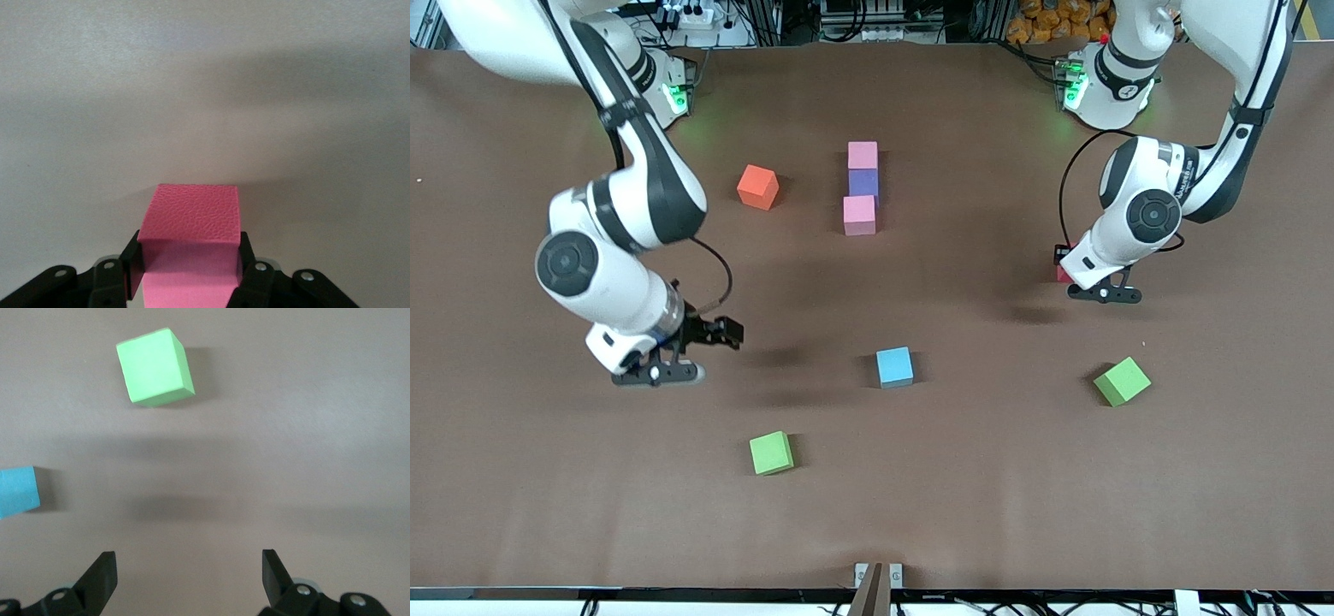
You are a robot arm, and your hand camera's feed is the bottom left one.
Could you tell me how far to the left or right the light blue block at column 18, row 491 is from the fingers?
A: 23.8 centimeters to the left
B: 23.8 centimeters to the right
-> A: 23.8 centimeters to the left
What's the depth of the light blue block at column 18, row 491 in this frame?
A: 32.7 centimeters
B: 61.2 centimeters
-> A: 32.7 centimeters
